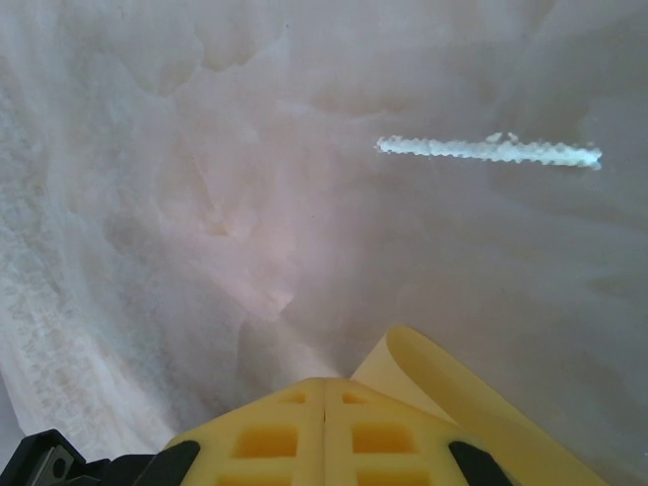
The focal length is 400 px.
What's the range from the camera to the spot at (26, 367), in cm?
Around 36.3 centimetres.
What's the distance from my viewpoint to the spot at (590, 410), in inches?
Around 2.5 inches.
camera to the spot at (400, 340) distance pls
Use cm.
Around 8.1 centimetres.
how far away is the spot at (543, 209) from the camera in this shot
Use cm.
Around 6.0 centimetres.
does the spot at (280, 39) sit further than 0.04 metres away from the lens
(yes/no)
Yes.
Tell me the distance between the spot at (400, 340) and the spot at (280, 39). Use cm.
Around 6.7 centimetres.
